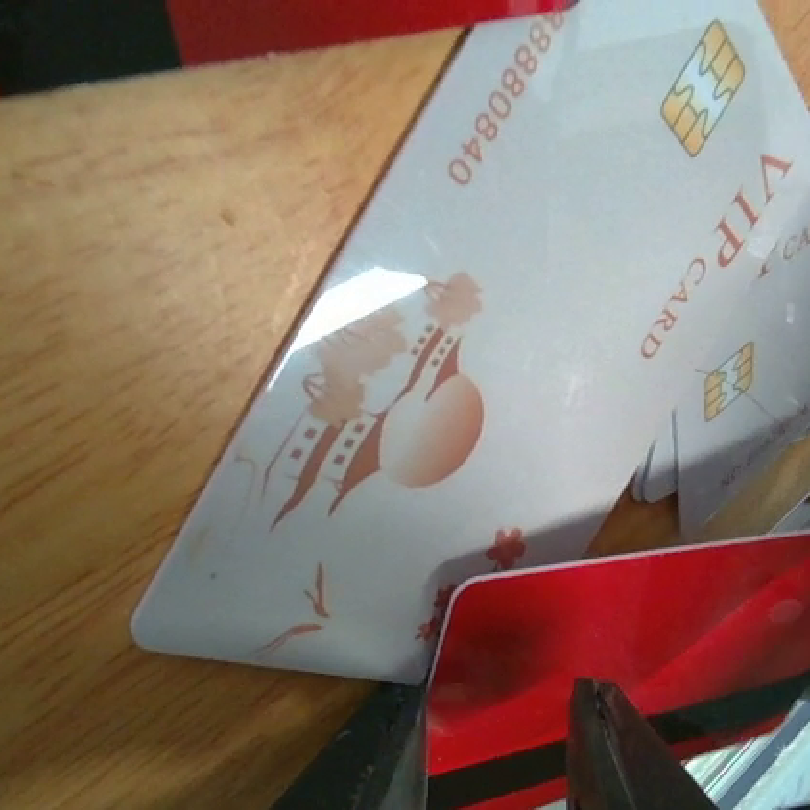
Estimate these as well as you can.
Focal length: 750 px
Q1. How far ahead of your fingertips is the red credit card at (651, 624), counting only the way the gripper faces?
A1. 1.5cm

Q2. How far do I shift left or right to line up with the red credit card at (651, 624)?
A) left 2.2cm
B) right 2.2cm
A2. B

Q3. Please tell me how far I should go up or down in the gripper frame to center on the red credit card at (651, 624).
A3. up 0.4cm

